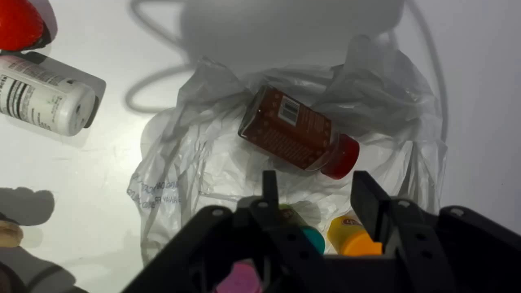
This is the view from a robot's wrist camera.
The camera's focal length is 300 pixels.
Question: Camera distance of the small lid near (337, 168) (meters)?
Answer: It's roughly 0.28 meters from the lens.

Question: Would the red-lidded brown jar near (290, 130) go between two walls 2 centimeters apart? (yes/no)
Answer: No

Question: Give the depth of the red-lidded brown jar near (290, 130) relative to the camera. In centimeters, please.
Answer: 23 centimeters or so.

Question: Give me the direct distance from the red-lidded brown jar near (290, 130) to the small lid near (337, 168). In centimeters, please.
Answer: Looks like 7 centimeters.

